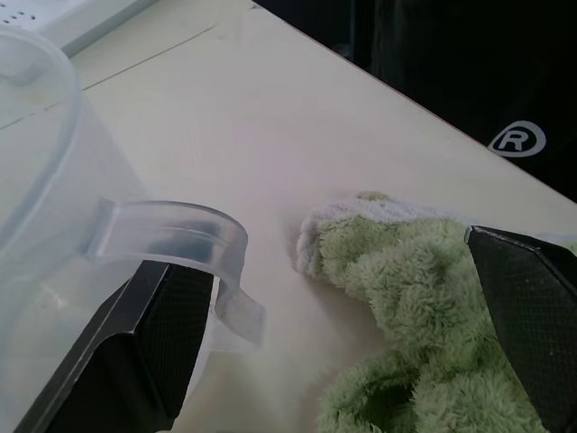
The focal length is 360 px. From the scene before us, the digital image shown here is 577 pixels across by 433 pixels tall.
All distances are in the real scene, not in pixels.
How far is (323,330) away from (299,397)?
0.084 ft

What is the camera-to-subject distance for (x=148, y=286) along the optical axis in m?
0.066

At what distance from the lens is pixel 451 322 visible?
3.73 inches

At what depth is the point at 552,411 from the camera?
0.066 metres

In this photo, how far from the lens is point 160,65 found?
0.259 m

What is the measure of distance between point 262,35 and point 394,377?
0.260 m

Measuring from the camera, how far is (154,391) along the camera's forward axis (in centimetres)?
6.3

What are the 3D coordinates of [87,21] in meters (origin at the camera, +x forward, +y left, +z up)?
(0.278, 0.154, 0.157)

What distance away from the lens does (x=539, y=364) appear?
6.9 centimetres

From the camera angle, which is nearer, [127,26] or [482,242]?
[482,242]

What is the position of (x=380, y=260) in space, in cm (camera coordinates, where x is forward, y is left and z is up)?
(10.9, -3.1, -1.3)

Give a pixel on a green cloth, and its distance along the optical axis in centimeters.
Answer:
(406, 298), 9.9 centimeters

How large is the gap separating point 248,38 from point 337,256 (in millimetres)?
217

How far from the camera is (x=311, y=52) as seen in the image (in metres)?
0.258

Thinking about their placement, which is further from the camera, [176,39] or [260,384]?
[176,39]

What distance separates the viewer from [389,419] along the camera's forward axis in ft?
0.312

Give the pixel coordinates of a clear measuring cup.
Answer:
(82,244)

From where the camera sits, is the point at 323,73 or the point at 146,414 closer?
the point at 146,414

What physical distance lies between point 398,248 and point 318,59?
189mm
